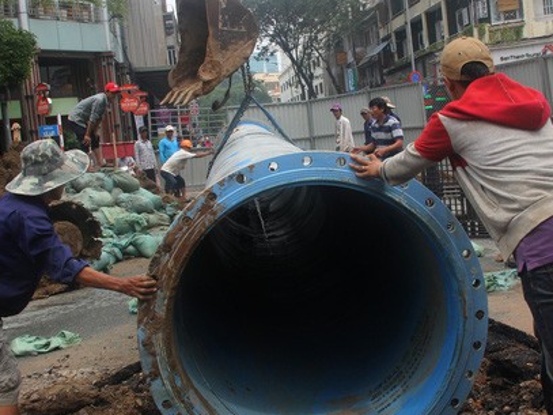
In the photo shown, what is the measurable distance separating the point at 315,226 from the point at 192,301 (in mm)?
1860

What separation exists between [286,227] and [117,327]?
63.5 inches

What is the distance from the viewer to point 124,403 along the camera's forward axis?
4310 mm

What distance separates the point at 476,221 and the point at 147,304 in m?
6.18

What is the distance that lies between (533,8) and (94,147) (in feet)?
73.2

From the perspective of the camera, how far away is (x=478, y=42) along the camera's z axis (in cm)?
305

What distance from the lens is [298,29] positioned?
47.7 meters

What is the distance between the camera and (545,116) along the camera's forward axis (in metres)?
2.89

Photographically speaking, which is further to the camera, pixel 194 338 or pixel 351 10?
pixel 351 10

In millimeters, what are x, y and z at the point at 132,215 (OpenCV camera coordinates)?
(-1970, 111, 10657)

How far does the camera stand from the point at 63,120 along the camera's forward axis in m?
32.1

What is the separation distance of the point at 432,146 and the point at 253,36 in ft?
7.71

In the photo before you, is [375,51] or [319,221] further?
[375,51]

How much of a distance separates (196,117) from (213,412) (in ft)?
68.5

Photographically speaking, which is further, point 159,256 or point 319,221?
point 319,221

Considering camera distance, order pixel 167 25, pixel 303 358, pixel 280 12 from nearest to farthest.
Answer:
pixel 303 358
pixel 280 12
pixel 167 25

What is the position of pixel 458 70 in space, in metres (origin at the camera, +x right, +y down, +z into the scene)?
(0.72, -0.55, 3.02)

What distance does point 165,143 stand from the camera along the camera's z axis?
15.1 meters

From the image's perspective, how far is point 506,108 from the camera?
9.25ft

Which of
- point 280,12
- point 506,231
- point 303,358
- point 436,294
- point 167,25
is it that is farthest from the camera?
point 167,25

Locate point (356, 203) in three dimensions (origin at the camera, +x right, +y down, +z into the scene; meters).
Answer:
(0.52, -0.03, 4.96)

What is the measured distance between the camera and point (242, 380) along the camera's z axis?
12.6 ft

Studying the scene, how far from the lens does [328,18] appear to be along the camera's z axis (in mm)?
47548
